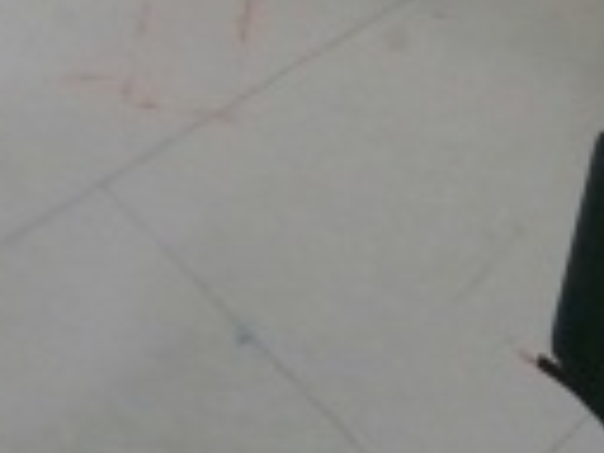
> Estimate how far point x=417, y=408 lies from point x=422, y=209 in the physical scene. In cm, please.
4.4 centimetres or so.
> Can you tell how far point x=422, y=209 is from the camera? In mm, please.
Depth: 211 millimetres.
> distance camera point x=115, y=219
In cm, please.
Point x=115, y=219 sits about 19.2 centimetres away.
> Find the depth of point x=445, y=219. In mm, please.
Somewhere near 211 millimetres.
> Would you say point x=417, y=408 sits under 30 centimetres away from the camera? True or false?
true
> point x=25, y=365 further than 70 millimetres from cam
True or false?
true
